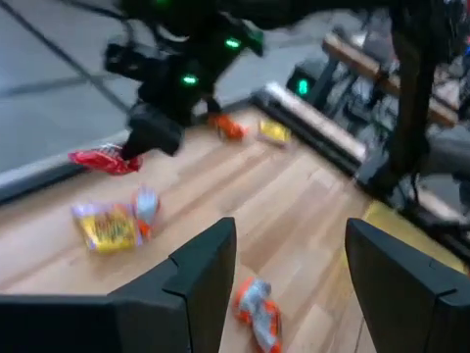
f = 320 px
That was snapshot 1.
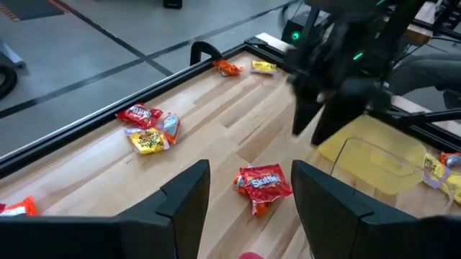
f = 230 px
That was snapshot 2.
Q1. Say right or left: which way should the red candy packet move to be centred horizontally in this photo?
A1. right

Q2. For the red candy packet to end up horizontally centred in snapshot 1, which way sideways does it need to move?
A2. right

